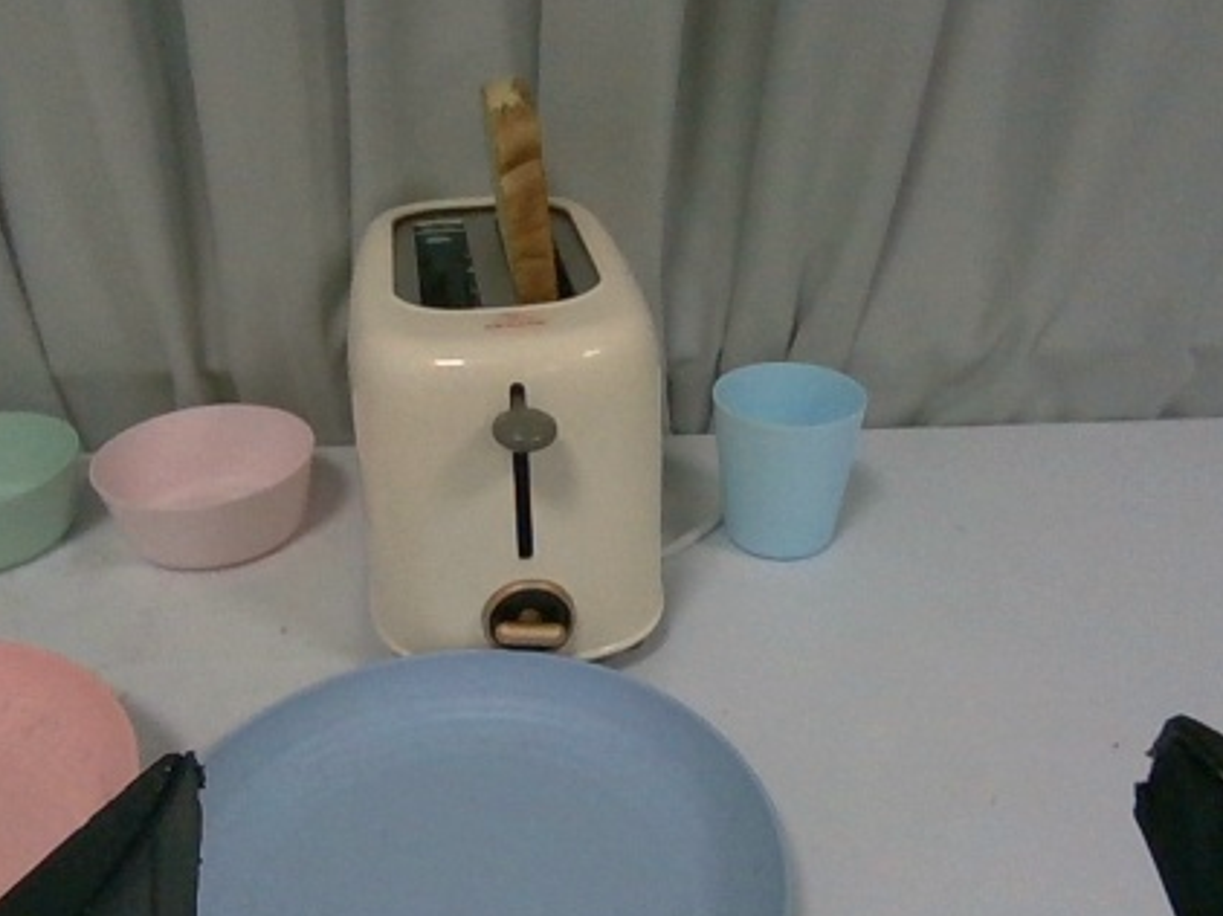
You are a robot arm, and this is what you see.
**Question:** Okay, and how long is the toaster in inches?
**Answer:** about 7.1 inches

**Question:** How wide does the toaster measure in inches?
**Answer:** about 5.0 inches

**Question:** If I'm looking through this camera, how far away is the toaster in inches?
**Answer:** about 17.3 inches

